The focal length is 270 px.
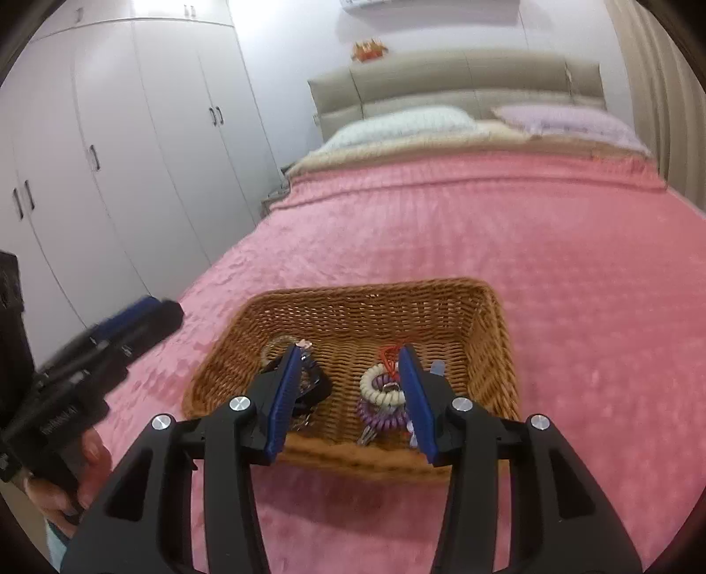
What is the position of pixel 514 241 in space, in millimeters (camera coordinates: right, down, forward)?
(277, -78, 401)

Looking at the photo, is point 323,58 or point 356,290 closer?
point 356,290

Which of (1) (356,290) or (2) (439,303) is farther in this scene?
(1) (356,290)

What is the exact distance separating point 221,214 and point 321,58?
1.247 m

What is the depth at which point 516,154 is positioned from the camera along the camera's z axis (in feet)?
2.557

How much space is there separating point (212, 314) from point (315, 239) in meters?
0.279

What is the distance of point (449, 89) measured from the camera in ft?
3.748

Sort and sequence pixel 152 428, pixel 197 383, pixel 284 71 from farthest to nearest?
pixel 284 71 → pixel 197 383 → pixel 152 428

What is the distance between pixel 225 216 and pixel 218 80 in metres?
0.970

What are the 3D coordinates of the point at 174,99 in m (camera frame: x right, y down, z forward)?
(-0.970, -1.025, 0.977)

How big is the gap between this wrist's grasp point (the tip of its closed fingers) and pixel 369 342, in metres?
0.168

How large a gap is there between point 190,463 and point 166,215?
1385 mm

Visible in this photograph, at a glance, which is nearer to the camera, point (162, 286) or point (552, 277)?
point (552, 277)

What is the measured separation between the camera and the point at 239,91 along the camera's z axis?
1427 millimetres

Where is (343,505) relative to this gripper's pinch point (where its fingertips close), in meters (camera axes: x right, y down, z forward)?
(-0.008, 0.135, 0.034)

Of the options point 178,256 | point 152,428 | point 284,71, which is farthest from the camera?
point 284,71

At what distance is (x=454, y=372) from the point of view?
23.5 centimetres

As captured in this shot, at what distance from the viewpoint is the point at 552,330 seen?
0.240 metres

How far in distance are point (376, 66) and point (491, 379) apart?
167.5 cm

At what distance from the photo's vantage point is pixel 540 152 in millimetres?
746

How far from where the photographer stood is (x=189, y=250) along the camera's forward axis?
1.229 metres

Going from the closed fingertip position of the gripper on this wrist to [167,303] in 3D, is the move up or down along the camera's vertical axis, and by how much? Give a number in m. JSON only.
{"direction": "up", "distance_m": 0.028}

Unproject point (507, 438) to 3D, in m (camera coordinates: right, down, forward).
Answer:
(0.050, 0.049, 0.068)

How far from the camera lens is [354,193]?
0.841m

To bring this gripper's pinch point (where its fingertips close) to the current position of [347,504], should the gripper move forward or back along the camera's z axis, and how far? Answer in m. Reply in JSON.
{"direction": "forward", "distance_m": 0.034}

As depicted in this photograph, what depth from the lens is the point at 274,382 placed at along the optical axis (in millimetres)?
97

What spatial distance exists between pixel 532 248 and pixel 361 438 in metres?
0.385
